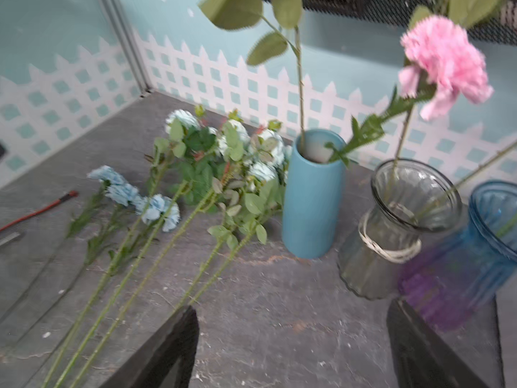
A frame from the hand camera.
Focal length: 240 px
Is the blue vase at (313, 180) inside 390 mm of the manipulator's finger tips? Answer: Yes
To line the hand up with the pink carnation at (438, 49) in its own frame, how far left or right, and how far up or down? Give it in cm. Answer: The alignment correction needed for the pink carnation at (438, 49) in the gripper's frame is 10.0 cm to the right and 9.2 cm up.
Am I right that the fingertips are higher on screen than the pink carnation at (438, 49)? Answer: No.
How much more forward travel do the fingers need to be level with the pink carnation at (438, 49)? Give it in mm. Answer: Counting only the direction the gripper points, the pink carnation at (438, 49) is ahead of the jaw tips by 121 mm.
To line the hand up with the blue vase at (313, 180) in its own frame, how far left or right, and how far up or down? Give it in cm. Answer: The in-plane displacement from the gripper axis to the blue vase at (313, 180) amounts to 3.1 cm to the right and 4.6 cm down.
